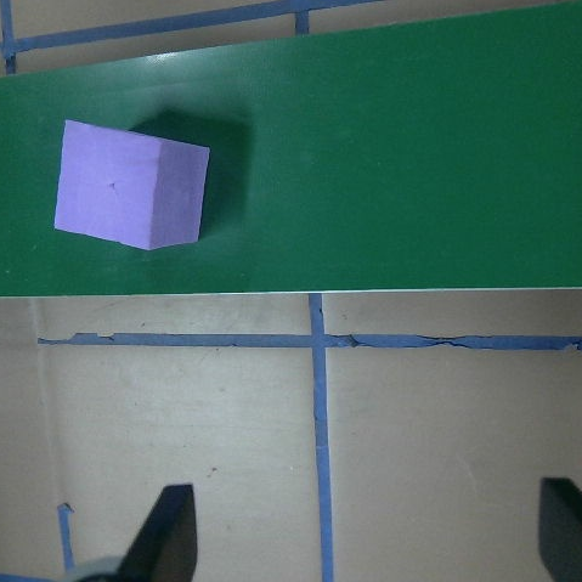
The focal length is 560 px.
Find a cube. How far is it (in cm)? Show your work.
Location: (131, 184)
Opposite edges: (60, 176), (202, 202)
Size in pixels = √((202 - 60)² + (202 - 176)²) = 144 px
Physical size ≈ 8.0 cm
Depth = focal length × physical size / size in pixels = 560 × 8.0 / 144 = 31.1 cm
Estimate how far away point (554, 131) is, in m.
0.302
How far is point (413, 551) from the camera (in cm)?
43.9
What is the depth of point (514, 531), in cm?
41.7
